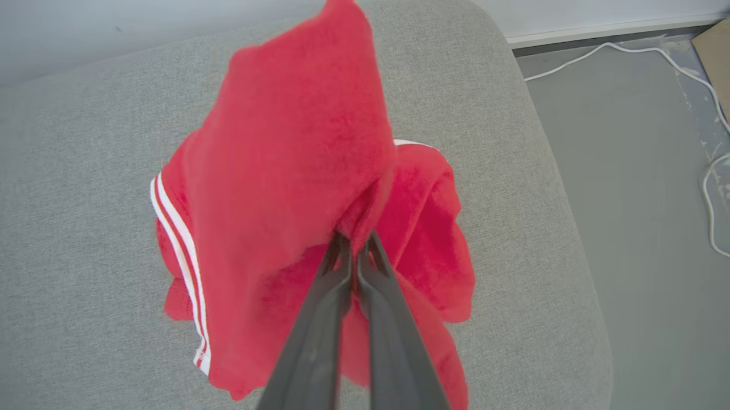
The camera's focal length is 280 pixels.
Can you see whether pixel <595, 151> or pixel <55, 201> is farther from the camera? Answer in a sentence.

It would be pixel <595, 151>.

How far off is pixel <512, 273> from whoever took this picture in cm? Tell me briefly.

Approximately 25.8 cm.

From where this photo was taken, how far away is pixel <439, 83> in cm? Tell me briefly.

About 28.3 cm from the camera.

Estimate how far from the lens pixel <432, 137> is. Measure in cm. Answer in a sentence.

It's about 26.7 cm away.

Distance from camera to pixel <593, 96>: does it exceed 96 cm?

no

At what distance from the camera does pixel <456, 134> appear in cm? Tell me briefly.

27.1 cm from the camera.

Can you estimate how far pixel <593, 96> is from pixel <595, 151> in cm? Tell me briefly.

About 14.2 cm apart.

Straight-line distance, pixel <55, 201> to pixel <456, 134> in cm? Tell me briefly.

Roughly 36.9 cm in a straight line.

